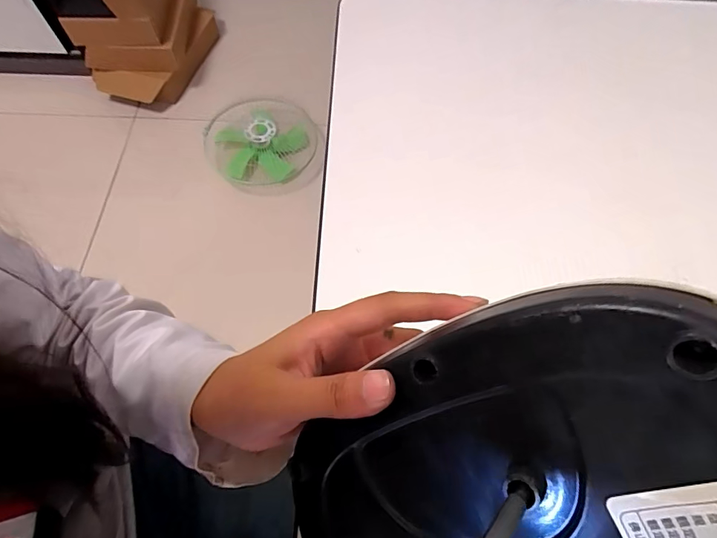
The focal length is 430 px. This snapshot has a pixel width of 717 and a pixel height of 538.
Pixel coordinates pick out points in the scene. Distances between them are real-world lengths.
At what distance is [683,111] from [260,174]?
3.084 feet

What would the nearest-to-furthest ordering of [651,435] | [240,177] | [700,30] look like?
[651,435] < [700,30] < [240,177]

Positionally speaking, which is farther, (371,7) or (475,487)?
(371,7)

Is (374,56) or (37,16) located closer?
(374,56)

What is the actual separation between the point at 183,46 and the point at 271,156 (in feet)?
1.389

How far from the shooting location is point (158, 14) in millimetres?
1199

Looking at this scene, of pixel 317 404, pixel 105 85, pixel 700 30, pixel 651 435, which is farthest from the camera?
pixel 105 85

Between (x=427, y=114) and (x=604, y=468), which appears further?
(x=427, y=114)

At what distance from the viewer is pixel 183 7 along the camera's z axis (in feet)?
4.228

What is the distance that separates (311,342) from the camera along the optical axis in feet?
0.664

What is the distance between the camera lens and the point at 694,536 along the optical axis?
0.391 ft

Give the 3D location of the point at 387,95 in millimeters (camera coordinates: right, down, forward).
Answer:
(49, -287, 704)

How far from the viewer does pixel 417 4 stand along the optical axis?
530 millimetres

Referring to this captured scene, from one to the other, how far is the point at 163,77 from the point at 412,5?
1.054 metres

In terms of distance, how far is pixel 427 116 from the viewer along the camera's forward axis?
0.734m

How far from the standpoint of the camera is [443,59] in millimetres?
628

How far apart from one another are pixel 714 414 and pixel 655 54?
2.052ft

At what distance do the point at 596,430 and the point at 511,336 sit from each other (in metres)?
0.037

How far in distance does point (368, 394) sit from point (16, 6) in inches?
64.19

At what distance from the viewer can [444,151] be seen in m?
0.779

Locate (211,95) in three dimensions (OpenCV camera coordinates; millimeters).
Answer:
(-477, -564, 1384)

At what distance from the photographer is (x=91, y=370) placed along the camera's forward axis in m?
0.275

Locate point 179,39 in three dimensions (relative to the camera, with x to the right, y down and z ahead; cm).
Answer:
(-54.0, -69.0, 128.1)
